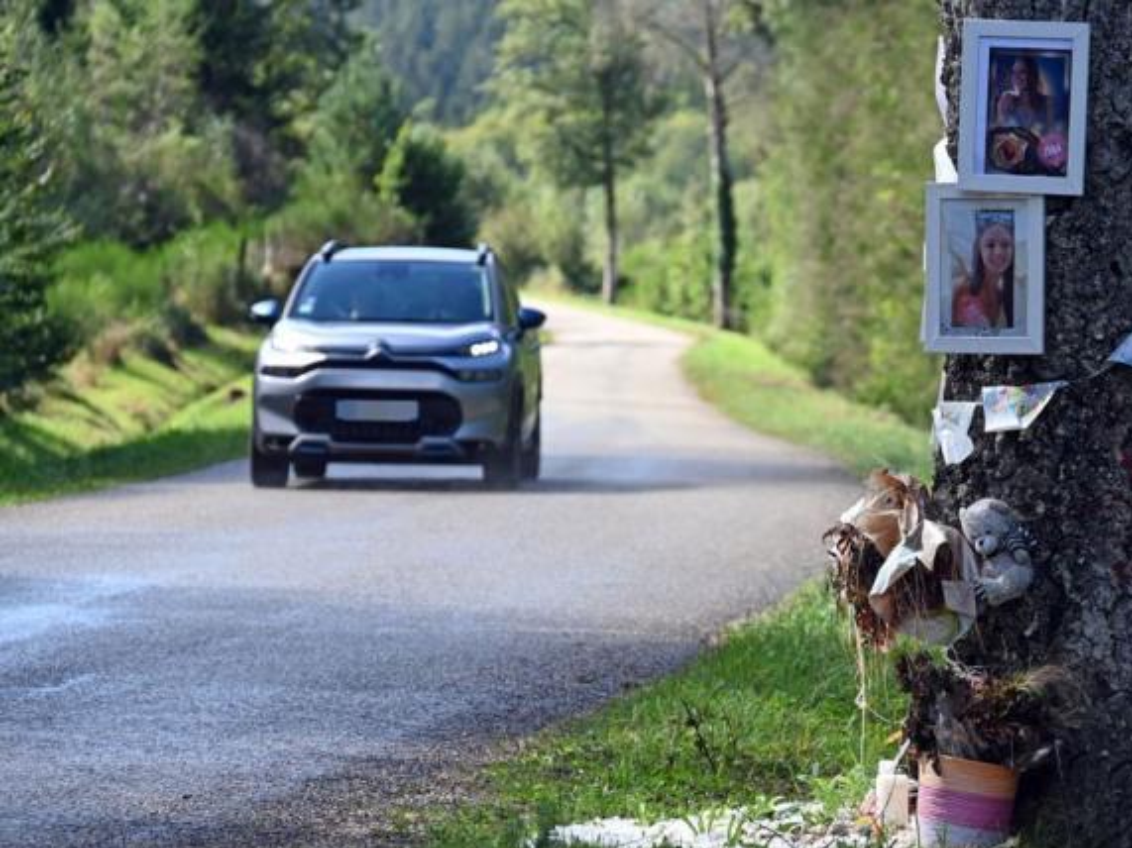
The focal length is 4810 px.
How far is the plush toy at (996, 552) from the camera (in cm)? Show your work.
Edge pixels: (987, 497), (1012, 601)
Real size ≈ 26.3 cm
Size in pixels = √((1012 - 987)² + (601 - 497)²) = 107 px
Distance = focal length × real size / size in pixels = 4810 × 26.3 / 107 = 1182.3 cm
